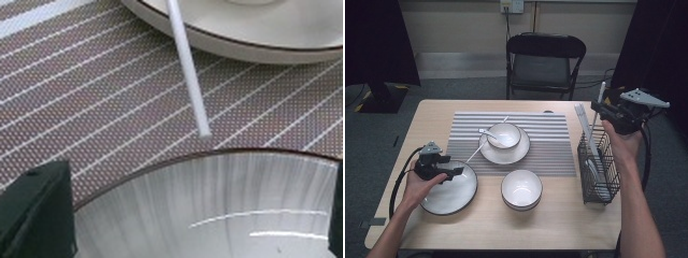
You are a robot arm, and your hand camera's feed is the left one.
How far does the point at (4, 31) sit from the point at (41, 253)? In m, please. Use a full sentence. The real-world distance between the point at (41, 253) and the point at (4, 31) is approximately 0.16 m.
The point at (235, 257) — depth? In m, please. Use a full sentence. Measured from the camera, the point at (235, 257) is 0.14 m away.
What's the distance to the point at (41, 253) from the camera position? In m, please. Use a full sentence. Seen from the camera, the point at (41, 253) lies at a depth of 0.07 m.
